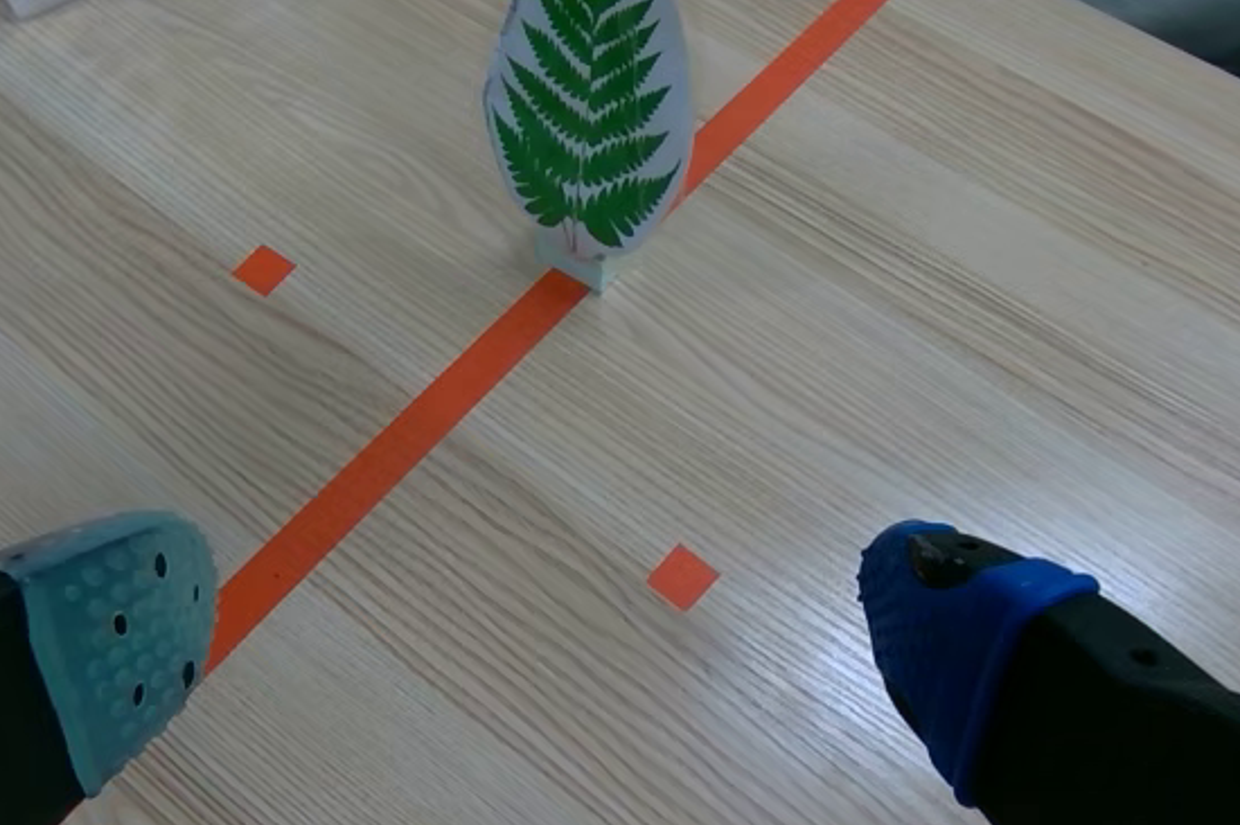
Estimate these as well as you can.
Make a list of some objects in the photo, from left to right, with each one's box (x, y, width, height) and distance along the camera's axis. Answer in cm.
1. orange tape square: [232, 246, 63, 52]; 37.2 cm
2. orange tape square: [649, 545, 70, 66]; 32.9 cm

